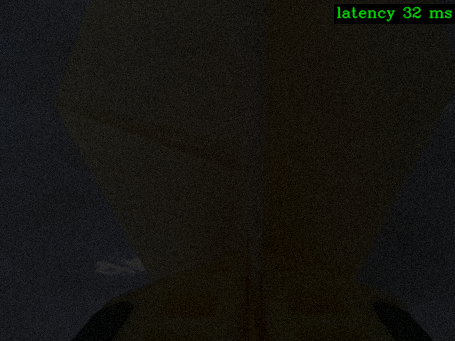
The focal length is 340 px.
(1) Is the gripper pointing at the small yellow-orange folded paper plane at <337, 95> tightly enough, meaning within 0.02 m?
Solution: Nope
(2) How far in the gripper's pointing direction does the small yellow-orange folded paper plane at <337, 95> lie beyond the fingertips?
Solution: 0.022 m along the approach axis.
